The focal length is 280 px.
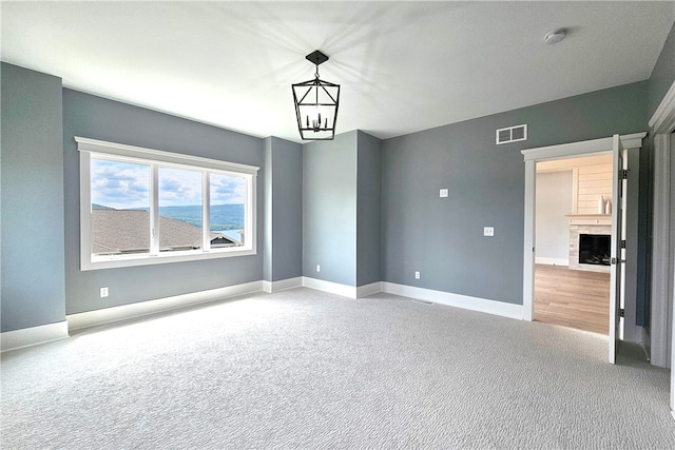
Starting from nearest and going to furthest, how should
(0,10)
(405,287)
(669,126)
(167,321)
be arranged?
(0,10), (669,126), (167,321), (405,287)

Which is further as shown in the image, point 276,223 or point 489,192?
point 276,223

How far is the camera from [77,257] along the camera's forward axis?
130 inches

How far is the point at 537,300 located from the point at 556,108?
2.89m

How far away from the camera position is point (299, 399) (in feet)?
6.53

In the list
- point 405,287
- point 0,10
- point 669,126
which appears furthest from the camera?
point 405,287

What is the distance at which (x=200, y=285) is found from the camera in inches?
173

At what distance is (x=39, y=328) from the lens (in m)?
2.89

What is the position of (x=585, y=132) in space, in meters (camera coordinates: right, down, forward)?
(2.89, -1.08, 3.26)

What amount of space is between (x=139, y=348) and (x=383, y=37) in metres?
3.65

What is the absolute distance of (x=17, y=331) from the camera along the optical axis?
9.10ft

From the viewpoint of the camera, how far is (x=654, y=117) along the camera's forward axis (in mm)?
2471

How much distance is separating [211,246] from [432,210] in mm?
3681

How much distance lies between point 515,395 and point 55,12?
4.35m

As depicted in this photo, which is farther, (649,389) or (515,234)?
(515,234)

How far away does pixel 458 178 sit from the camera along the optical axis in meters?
4.28

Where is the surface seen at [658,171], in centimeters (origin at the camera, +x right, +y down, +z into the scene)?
(292, -49, 254)

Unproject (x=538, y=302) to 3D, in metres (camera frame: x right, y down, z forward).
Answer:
(3.14, 1.22, 4.38)

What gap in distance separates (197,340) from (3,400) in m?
1.33

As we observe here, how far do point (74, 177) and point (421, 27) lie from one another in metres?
4.01

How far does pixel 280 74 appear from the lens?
2.85 meters

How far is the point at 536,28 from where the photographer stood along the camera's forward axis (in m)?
2.16

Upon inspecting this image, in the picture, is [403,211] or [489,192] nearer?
[489,192]
